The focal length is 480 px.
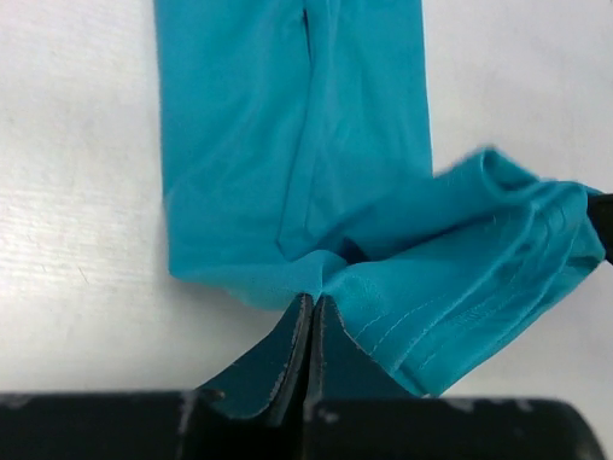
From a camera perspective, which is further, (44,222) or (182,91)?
(182,91)

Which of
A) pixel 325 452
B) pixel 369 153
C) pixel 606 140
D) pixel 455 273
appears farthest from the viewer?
pixel 606 140

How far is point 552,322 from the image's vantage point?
0.41 metres

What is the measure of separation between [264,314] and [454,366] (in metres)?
0.13

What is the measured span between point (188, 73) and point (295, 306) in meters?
0.22

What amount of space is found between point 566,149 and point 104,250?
41.8 centimetres

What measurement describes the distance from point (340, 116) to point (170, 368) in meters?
0.20

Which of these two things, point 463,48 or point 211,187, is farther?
point 463,48

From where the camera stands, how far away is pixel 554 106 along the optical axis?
1.485 ft

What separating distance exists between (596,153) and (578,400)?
0.806 feet

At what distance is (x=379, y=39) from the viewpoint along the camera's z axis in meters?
0.37

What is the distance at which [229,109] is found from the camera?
0.31 m

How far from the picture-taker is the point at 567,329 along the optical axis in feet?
1.35

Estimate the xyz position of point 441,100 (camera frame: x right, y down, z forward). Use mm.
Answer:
(112, -107, 391)

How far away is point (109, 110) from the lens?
11.11 inches

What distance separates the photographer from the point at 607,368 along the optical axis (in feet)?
1.40

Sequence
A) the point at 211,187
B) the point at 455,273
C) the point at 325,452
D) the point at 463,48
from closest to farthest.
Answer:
the point at 325,452 → the point at 455,273 → the point at 211,187 → the point at 463,48

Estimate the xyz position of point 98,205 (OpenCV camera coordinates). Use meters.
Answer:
(-0.116, -0.013, 0.271)

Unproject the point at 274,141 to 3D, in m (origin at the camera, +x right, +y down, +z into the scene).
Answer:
(-0.021, -0.058, 0.320)

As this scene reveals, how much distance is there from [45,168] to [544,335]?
0.39 metres

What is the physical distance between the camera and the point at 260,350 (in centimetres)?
9.6

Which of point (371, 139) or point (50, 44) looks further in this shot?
point (371, 139)

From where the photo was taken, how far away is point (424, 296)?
0.664 ft
